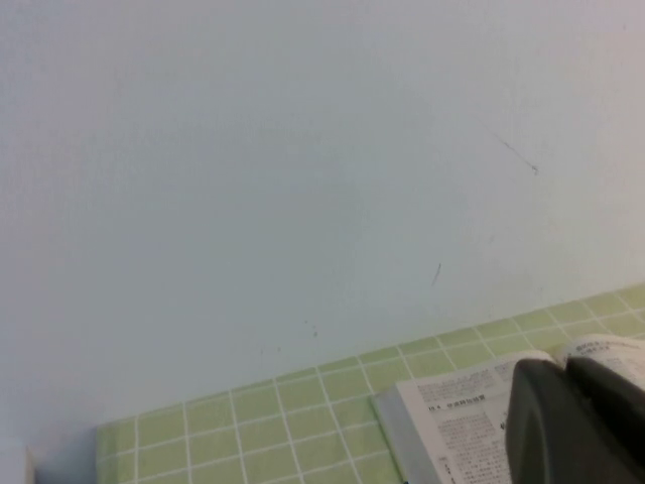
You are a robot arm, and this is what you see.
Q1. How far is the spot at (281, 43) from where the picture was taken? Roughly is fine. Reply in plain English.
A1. Along the camera's viewing axis, the spot at (281, 43) is 49 cm out.

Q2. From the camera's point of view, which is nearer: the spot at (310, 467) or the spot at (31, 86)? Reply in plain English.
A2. Between the spot at (310, 467) and the spot at (31, 86), the one that comes first in depth is the spot at (31, 86).

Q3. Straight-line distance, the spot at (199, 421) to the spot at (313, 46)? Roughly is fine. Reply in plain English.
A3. Taking depth into account, the spot at (199, 421) and the spot at (313, 46) are 39 cm apart.

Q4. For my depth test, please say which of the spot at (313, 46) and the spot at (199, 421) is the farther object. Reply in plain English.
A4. Comparing how far the spot at (313, 46) and the spot at (199, 421) are from the camera, the farther is the spot at (199, 421).

